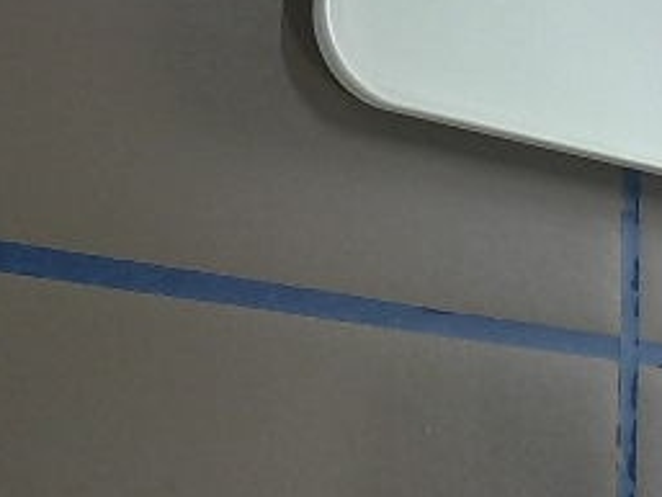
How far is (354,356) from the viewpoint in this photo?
429mm

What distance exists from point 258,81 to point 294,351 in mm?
96

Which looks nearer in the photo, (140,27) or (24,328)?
(24,328)

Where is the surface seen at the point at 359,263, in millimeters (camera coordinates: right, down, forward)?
(10, 6, 435)

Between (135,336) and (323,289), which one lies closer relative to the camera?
(135,336)

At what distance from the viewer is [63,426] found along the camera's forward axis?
1.218 feet

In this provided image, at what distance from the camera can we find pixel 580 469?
18.73 inches

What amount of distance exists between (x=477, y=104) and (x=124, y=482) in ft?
0.66

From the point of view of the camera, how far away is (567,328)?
1.579 ft

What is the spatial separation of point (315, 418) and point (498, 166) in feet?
0.42

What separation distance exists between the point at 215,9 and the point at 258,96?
34 millimetres

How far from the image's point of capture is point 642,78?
516 millimetres

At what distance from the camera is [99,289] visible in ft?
1.25

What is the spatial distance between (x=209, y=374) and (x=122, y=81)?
10.2cm

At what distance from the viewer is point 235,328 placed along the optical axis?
1.334 ft

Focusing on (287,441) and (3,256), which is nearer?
(3,256)

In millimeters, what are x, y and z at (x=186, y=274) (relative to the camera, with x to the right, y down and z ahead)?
(-48, 9, 399)

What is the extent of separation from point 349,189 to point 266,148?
36 millimetres

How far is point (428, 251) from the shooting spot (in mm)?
451

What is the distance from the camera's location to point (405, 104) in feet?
1.45

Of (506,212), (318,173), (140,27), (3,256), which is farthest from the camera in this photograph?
(506,212)

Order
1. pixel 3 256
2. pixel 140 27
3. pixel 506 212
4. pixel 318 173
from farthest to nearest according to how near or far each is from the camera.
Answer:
pixel 506 212 → pixel 318 173 → pixel 140 27 → pixel 3 256

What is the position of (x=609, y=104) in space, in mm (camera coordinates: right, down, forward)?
(115, -60, 504)
